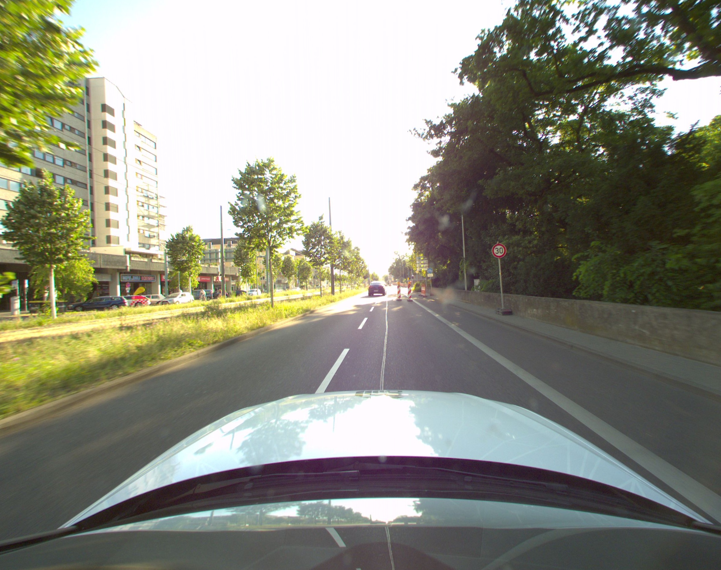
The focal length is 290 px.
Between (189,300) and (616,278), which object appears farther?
(189,300)

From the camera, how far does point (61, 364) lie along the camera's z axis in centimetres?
528

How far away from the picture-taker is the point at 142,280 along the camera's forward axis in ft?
151

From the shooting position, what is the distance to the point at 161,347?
258 inches

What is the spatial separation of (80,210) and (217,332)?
14.3 m

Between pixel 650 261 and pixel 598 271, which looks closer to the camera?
pixel 650 261

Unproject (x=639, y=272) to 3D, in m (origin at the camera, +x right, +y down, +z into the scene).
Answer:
(6.55, -0.29, 6.48)

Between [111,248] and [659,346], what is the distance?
64457mm

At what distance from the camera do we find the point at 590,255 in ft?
27.7

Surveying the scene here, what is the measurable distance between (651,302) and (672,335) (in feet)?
5.86

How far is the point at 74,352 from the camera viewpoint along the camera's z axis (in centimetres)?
617

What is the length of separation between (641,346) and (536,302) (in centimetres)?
411

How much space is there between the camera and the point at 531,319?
9.90 meters

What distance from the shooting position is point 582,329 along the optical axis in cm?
722

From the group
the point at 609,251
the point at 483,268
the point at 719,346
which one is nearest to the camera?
the point at 719,346

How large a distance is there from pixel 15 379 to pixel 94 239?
15.2m

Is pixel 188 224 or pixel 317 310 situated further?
pixel 188 224

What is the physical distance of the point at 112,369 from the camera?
5153mm

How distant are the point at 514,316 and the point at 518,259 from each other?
360cm

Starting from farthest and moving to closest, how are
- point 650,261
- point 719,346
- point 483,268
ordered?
point 483,268 → point 650,261 → point 719,346

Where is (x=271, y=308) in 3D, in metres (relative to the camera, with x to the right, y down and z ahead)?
(-4.20, 1.11, 14.10)

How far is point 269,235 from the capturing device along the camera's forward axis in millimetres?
13696

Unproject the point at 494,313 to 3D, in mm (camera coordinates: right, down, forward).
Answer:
(5820, 1213, 12280)
